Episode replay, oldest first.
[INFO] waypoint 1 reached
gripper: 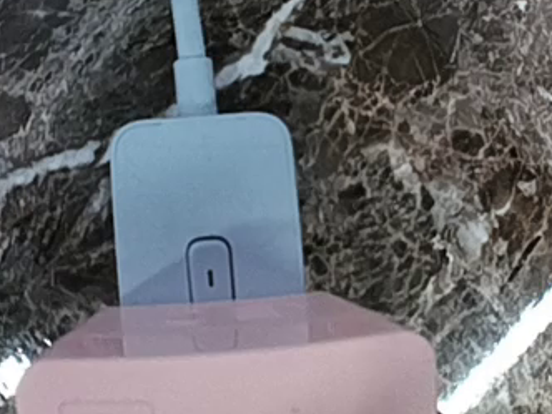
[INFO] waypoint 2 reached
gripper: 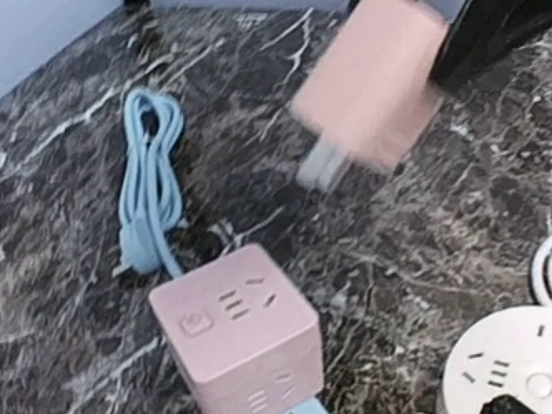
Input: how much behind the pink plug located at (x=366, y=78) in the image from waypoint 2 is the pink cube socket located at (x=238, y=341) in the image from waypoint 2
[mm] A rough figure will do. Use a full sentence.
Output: Measured from the camera, the pink cube socket located at (x=238, y=341) in the image from waypoint 2 sits behind the pink plug located at (x=366, y=78) in the image from waypoint 2 by 92 millimetres.
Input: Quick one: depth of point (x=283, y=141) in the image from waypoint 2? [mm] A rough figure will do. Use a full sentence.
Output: Measured from the camera, point (x=283, y=141) in the image from waypoint 2 is 483 millimetres away.
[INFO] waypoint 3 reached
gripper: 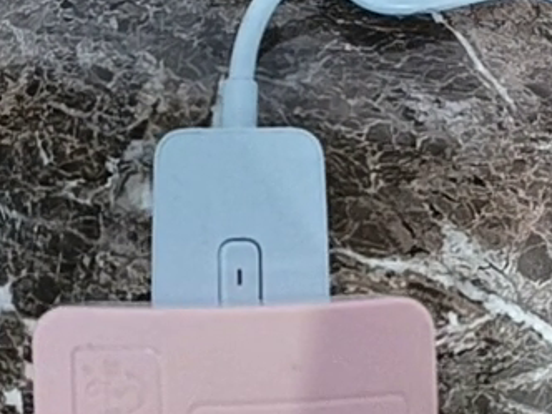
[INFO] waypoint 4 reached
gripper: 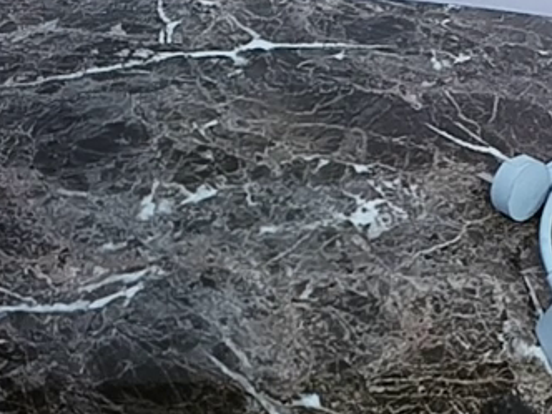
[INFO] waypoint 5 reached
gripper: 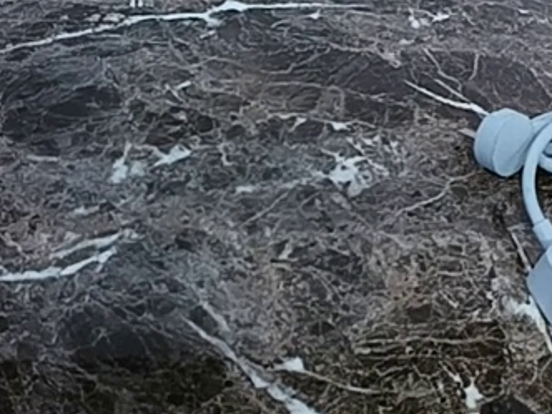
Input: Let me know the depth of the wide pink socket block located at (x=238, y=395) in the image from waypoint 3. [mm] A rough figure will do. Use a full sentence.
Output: The distance from the camera to the wide pink socket block located at (x=238, y=395) in the image from waypoint 3 comes out to 81 millimetres.
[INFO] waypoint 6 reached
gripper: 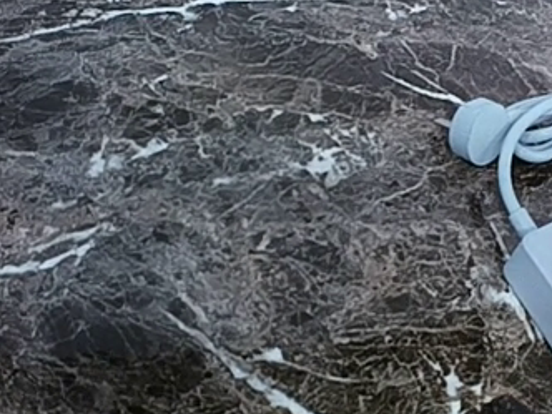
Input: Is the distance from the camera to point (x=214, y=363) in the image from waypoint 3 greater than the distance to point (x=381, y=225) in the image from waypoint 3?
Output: no
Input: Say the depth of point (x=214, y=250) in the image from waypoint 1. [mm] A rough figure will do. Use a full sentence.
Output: Relative to the camera, point (x=214, y=250) in the image from waypoint 1 sits at a depth of 131 millimetres.
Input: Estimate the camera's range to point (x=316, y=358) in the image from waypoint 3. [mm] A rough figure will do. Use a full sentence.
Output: Point (x=316, y=358) in the image from waypoint 3 has a depth from the camera of 82 millimetres.
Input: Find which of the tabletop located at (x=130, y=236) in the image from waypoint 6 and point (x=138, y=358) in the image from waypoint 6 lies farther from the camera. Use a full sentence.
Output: Between the tabletop located at (x=130, y=236) in the image from waypoint 6 and point (x=138, y=358) in the image from waypoint 6, the one lying at greater depth is the tabletop located at (x=130, y=236) in the image from waypoint 6.
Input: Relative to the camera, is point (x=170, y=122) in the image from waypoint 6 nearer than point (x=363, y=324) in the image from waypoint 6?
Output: no
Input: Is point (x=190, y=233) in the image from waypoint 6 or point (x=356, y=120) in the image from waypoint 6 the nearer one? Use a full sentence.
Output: Point (x=190, y=233) in the image from waypoint 6 and point (x=356, y=120) in the image from waypoint 6 differ in depth, and the closer of them is point (x=190, y=233) in the image from waypoint 6.
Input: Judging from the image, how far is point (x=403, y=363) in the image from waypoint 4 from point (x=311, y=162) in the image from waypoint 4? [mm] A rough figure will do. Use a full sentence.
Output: Point (x=403, y=363) in the image from waypoint 4 and point (x=311, y=162) in the image from waypoint 4 are 130 millimetres apart.
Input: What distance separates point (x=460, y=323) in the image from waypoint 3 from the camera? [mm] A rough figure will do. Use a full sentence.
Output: Point (x=460, y=323) in the image from waypoint 3 has a depth from the camera of 179 millimetres.
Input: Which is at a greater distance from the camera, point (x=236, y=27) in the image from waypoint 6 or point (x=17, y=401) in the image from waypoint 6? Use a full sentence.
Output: Measured from the camera, the farther of point (x=236, y=27) in the image from waypoint 6 and point (x=17, y=401) in the image from waypoint 6 is point (x=236, y=27) in the image from waypoint 6.
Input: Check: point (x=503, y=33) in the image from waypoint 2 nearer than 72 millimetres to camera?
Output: no
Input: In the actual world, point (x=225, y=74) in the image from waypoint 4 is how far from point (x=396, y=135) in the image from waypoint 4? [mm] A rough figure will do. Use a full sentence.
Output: Measured in 3D, the distance from point (x=225, y=74) in the image from waypoint 4 to point (x=396, y=135) in the image from waypoint 4 is 120 millimetres.
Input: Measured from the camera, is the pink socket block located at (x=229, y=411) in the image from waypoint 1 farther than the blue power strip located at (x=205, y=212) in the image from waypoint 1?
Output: no
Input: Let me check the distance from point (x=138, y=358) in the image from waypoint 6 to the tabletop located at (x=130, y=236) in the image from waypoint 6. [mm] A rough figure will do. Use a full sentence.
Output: The 3D distance between point (x=138, y=358) in the image from waypoint 6 and the tabletop located at (x=130, y=236) in the image from waypoint 6 comes to 59 millimetres.
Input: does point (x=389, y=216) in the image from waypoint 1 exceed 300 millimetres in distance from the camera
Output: no
